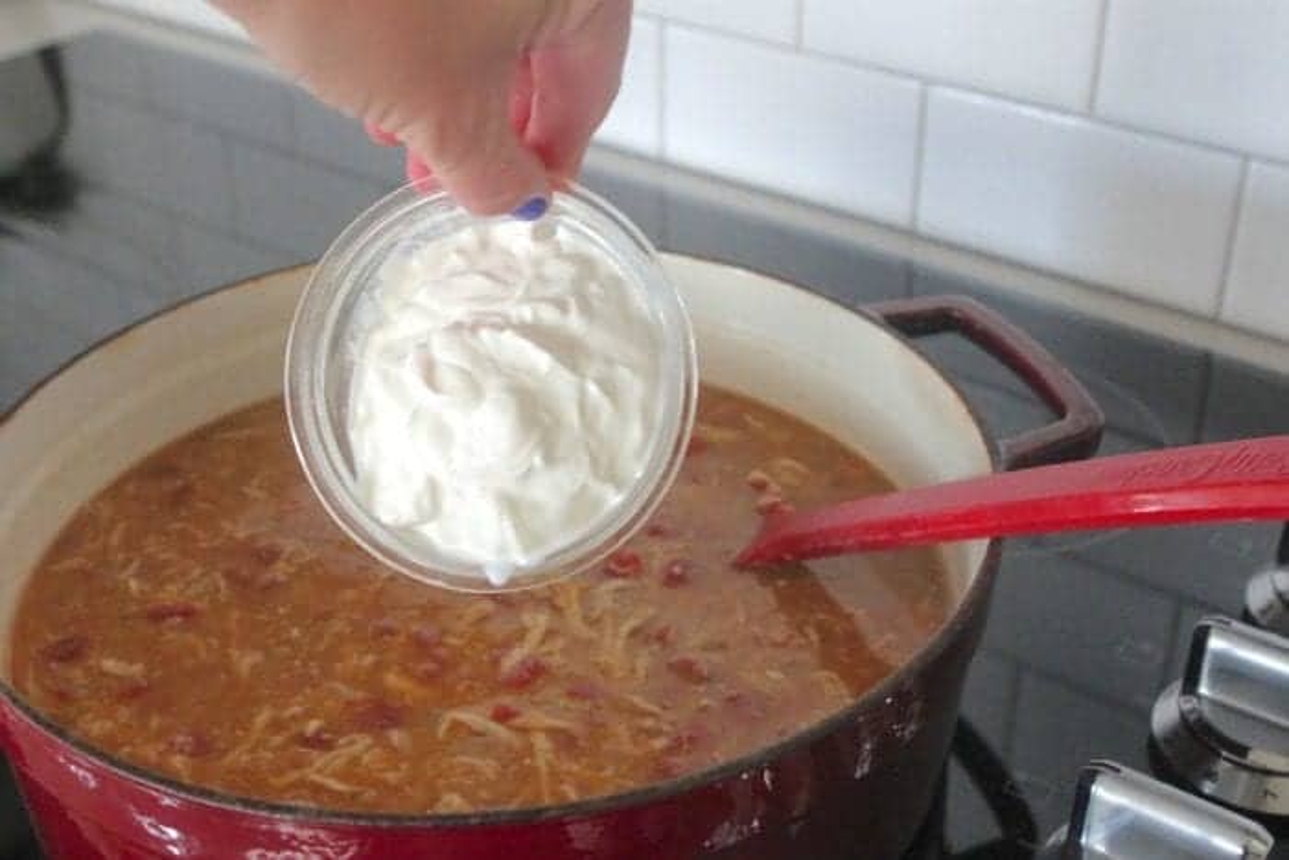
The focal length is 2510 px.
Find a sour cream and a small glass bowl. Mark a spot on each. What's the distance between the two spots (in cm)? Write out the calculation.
Sour cream: at (503, 395), depth ≈ 63.1 cm
Small glass bowl: at (341, 345), depth ≈ 68.4 cm
Offset in the image plane ≈ 4.9 cm
Depth offset = 68.4 − 63.1 = 5.3 cm
Distance = √(offset in the image plane² + depth offset²) = √(4.9² + 5.3²) = 7.2 cm
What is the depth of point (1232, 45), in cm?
76.5
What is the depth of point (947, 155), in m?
0.850
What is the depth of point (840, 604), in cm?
69.2
